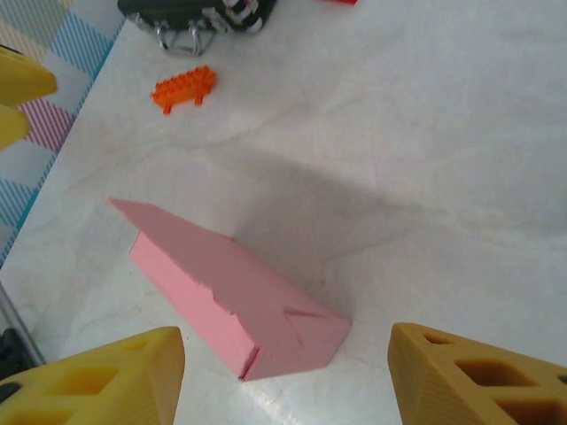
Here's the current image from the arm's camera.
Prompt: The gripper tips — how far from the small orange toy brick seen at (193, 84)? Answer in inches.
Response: 16.9 inches

